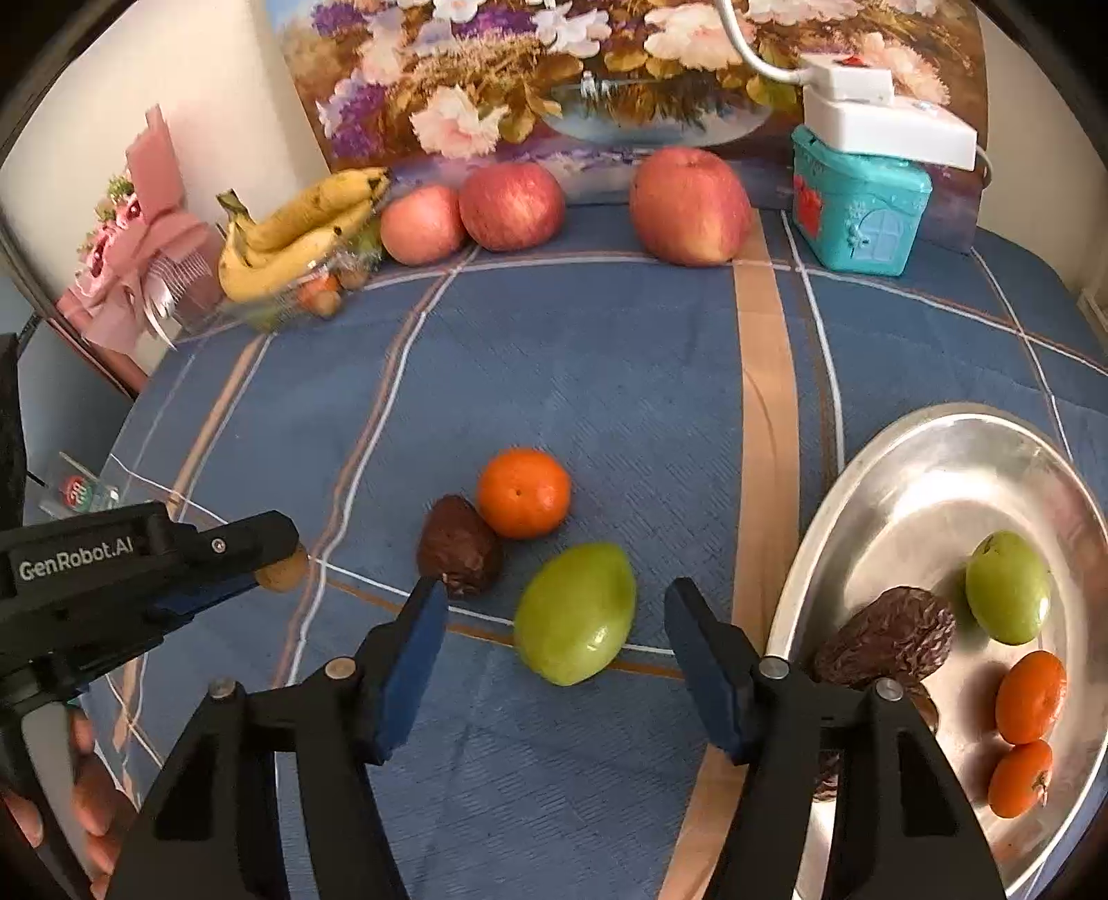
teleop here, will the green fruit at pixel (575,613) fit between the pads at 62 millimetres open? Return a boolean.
True
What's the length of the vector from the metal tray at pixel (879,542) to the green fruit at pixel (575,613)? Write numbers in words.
One hundred twenty-five millimetres.
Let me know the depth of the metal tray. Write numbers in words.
One hundred thirty-one millimetres.
